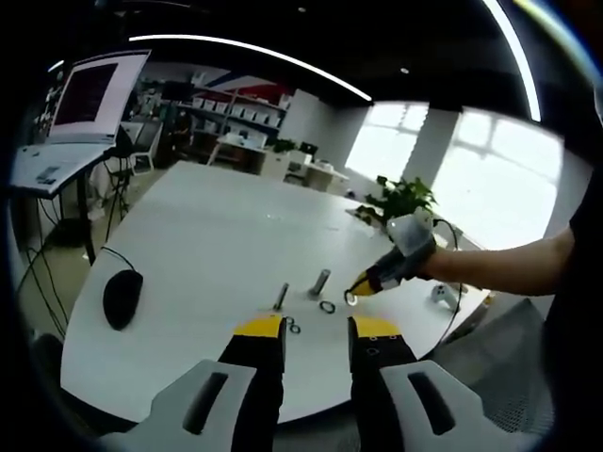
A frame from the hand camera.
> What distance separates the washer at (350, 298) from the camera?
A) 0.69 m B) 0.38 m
B
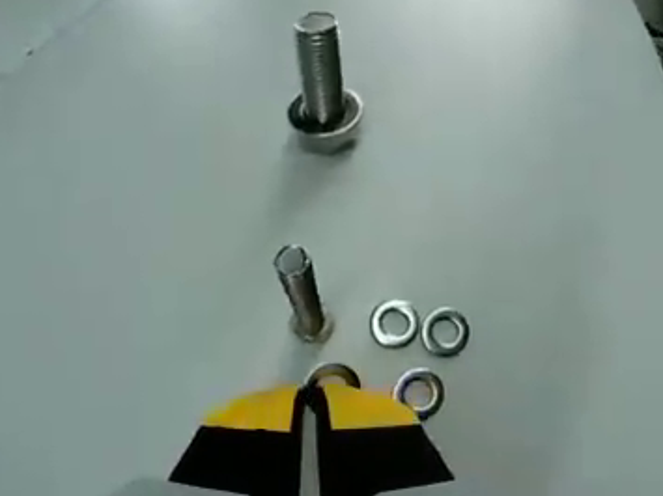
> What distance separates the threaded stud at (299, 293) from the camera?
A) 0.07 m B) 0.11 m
B
